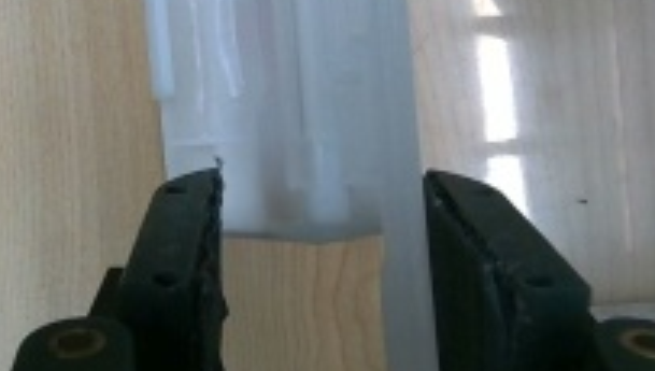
Operator: what depth is pixel x=424, y=108 at
Tell me briefly.
Robot: It's about 17.0 cm away.
Operator: what is distance of pixel x=504, y=40 to the camera
Tell me briefly.
Robot: Around 17.0 cm.
Operator: Pixel x=182, y=340 or pixel x=133, y=133, which one's closer? Tell me briefly.
Robot: Closer: pixel x=182, y=340
Operator: i need the depth for pixel x=69, y=43
Tell me briefly.
Robot: That's 17.0 cm.
